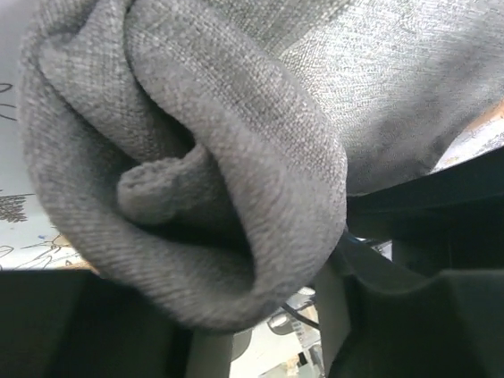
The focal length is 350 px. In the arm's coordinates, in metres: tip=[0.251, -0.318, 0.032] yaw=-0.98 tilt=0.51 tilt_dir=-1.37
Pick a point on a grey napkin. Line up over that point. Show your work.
Grey napkin: at (185, 163)
Where the gripper would land: (261, 183)
Offset right in the picture ~ -0.026 m
Offset up in the picture ~ 0.079 m
Picture right, in the arm's axes = (cos(yaw), sin(yaw)) = (cos(-0.98), sin(-0.98)) = (0.557, -0.830)
Picture up, in the arm's axes = (-sin(yaw), cos(yaw)) = (0.830, 0.557)
Move = offset right * picture right + offset up * picture up = -0.026 * (0.557, -0.830) + 0.079 * (0.830, 0.557) = (0.051, 0.066) m
Goal = tip + move = (0.251, -0.318) + (0.051, 0.066) = (0.302, -0.252) m
Distance to move = sqrt(0.051**2 + 0.066**2) = 0.083 m
Already lined up (within 0.02 m)? 0.083 >= 0.02, so no
